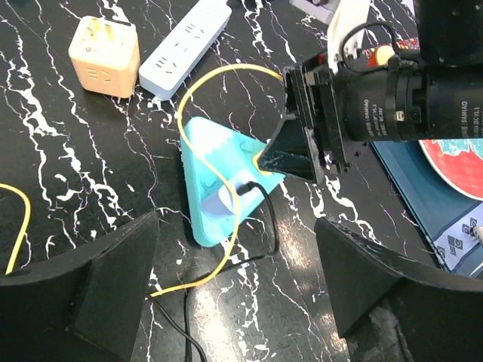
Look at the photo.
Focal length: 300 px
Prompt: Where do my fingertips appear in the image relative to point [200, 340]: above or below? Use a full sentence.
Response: In the image, the fingertips are above point [200, 340].

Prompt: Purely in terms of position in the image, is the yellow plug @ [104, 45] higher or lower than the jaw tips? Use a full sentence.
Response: In the image, the yellow plug @ [104, 45] appears higher than the jaw tips.

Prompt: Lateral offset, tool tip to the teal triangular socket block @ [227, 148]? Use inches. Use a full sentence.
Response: Laterally, the teal triangular socket block @ [227, 148] lies away from the gripper tips by 0.6 inches left.

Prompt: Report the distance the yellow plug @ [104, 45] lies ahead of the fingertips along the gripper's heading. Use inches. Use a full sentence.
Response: The along-axis distance from the fingertips to the yellow plug @ [104, 45] works out to 8.5 inches.

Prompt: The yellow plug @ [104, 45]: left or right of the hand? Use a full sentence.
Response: In the photo, the yellow plug @ [104, 45] is found to the left of the gripper.

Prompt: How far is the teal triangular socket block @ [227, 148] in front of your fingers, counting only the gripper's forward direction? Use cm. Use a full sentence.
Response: Along where the gripper points, the separation between its tips and the teal triangular socket block @ [227, 148] is 15.5 centimeters.

